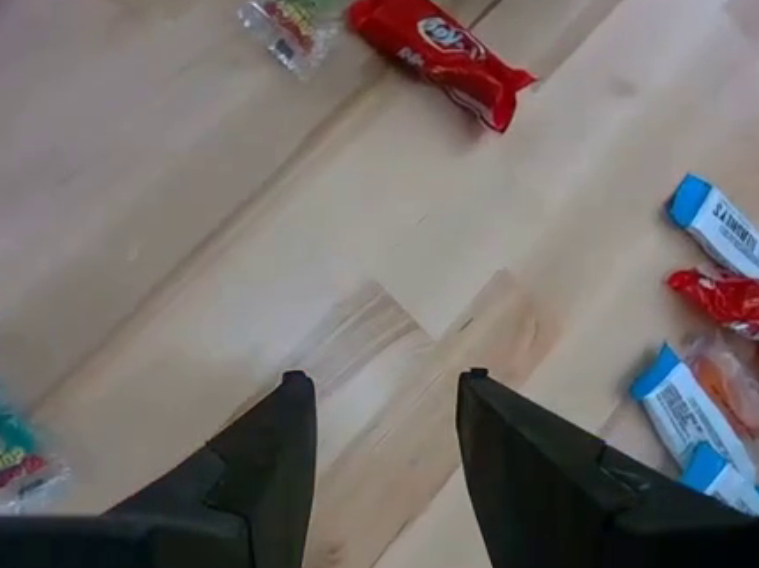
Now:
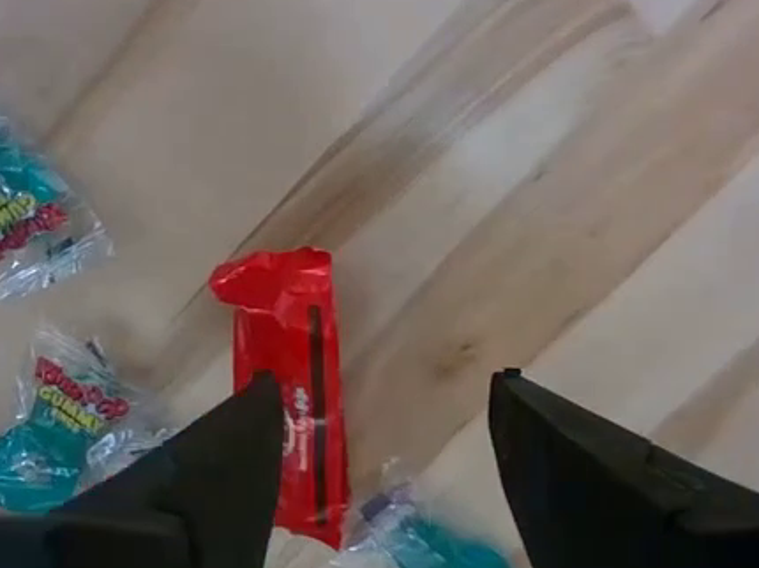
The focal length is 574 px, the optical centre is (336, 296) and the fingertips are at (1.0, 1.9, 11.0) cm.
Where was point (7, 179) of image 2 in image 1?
[5, 436]
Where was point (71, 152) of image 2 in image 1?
[54, 416]
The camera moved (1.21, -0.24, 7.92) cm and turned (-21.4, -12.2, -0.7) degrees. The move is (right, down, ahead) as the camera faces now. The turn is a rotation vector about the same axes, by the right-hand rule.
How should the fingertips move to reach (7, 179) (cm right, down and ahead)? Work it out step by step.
Same point in image 1: (5, 436)
Lens distortion: small
Corrected for the turn = (5, 436) rotated by (21.4, 12.2, 0.7) degrees = (157, 212)
Disparity in x = 157 - 7 = 150 px
Pixels from centre = 157 - 336 = -179 px
Depth = (focal length × move right - pixels from centre × move ahead) / disparity = (574 × 1.21 - (-179) × 7.92) / 150 = (694.54 - (-1417.68)) / 150 = 2112.22 / 150 = 14.1 cm
Right of the camera = (x - centre x) × depth / focal length = (7 - 336) × 14.1 / 574 = -8.1 cm
Down from the camera = (y - centre y) × depth / focal length = (179 - 296) × 14.1 / 574 = -2.9 cm
Offset = (right, down, depth) - fingertips = (-8.1, -2.9, 14.1) - (1.0, 1.9, 11.0) = (-9.1, -4.8, 3.1) cm
If I closed now, would that point be between the fingertips? no
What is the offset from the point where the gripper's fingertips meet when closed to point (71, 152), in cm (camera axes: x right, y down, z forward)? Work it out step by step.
Same point in image 1: (54, 416)
Lens distortion: small
Corrected for the turn = (54, 416) rotated by (21.4, 12.2, 0.7) degrees = (195, 195)
Disparity in x = 195 - 71 = 124 px
Pixels from centre = 195 - 336 = -141 px
Depth = (focal length × move right - pixels from centre × move ahead) / disparity = (574 × 1.21 - (-141) × 7.92) / 124 = (694.54 - (-1116.72)) / 124 = 1811.26 / 124 = 14.6 cm
Right of the camera = (x - centre x) × depth / focal length = (71 - 336) × 14.6 / 574 = -6.7 cm
Down from the camera = (y - centre y) × depth / focal length = (152 - 296) × 14.6 / 574 = -3.7 cm
Offset = (right, down, depth) - fingertips = (-6.7, -3.7, 14.6) - (1.0, 1.9, 11.0) = (-7.7, -5.6, 3.6) cm
If I closed now, would that point be between the fingertips? no
